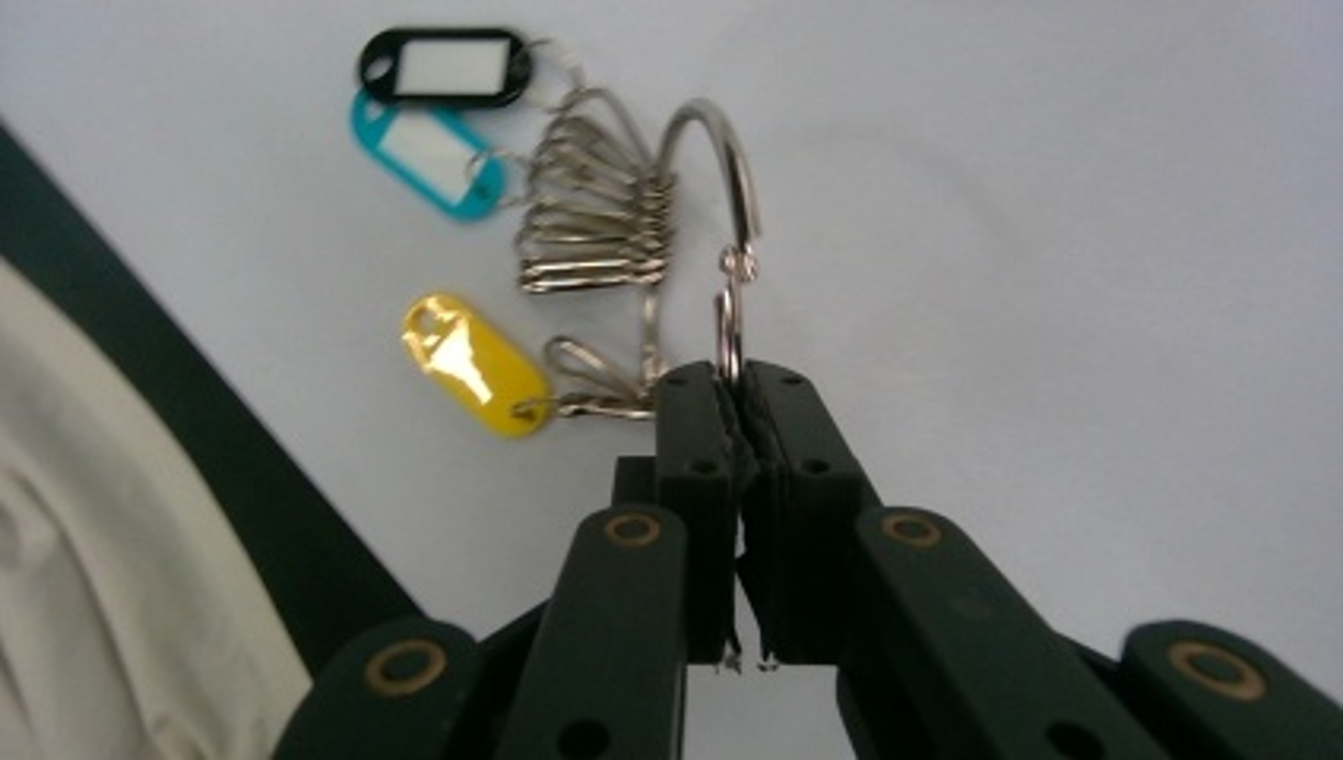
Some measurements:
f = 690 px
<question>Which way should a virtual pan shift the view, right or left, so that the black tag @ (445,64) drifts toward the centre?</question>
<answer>Left.</answer>
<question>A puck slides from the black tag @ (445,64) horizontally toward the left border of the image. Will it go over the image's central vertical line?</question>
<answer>No.</answer>
